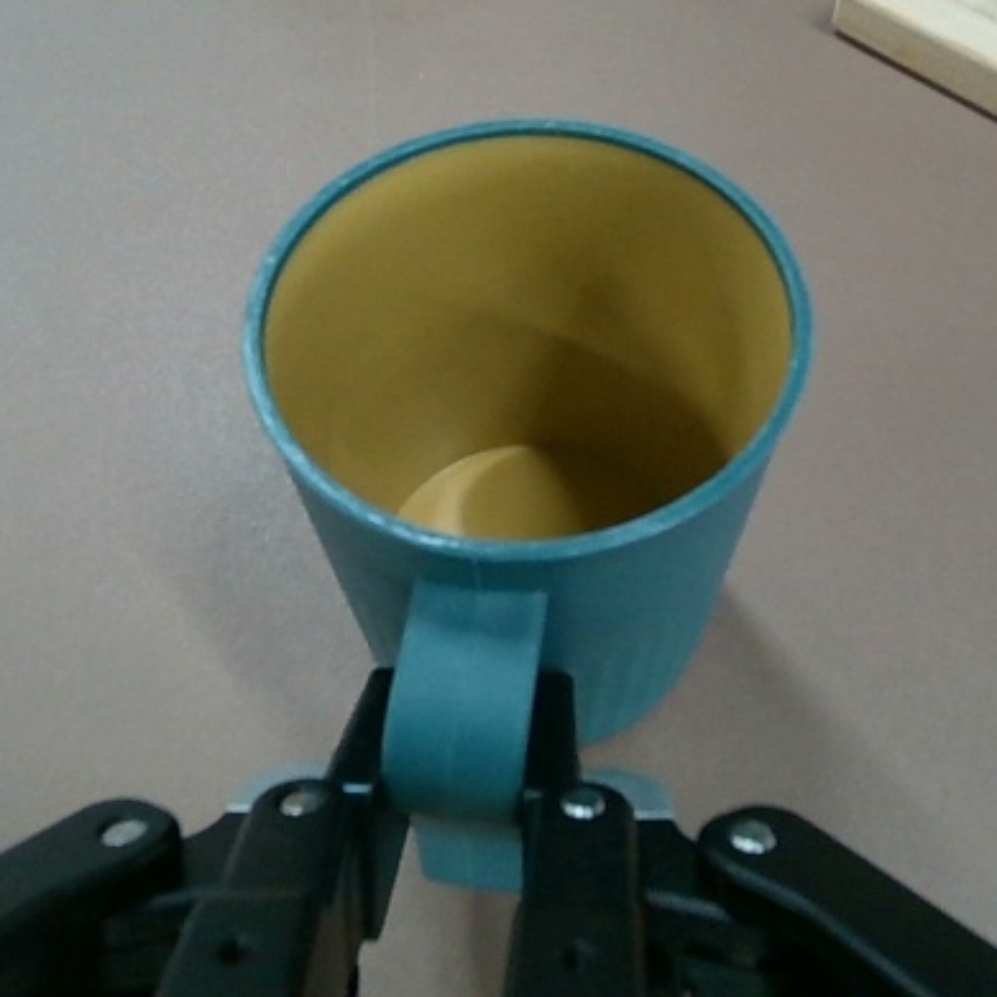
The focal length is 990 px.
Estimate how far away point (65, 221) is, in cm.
30.8
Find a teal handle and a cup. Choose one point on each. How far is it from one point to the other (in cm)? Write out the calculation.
Teal handle: at (474, 645), depth ≈ 12.9 cm
Cup: at (530, 331), depth ≈ 20.0 cm
Gap across the image ≈ 4.6 cm
Depth gap = 20.0 − 12.9 = 7.1 cm
Distance = √(gap across the image² + depth gap²) = √(4.6² + 7.1²) = 8.5 cm
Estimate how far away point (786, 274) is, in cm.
14.8
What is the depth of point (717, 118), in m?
0.323
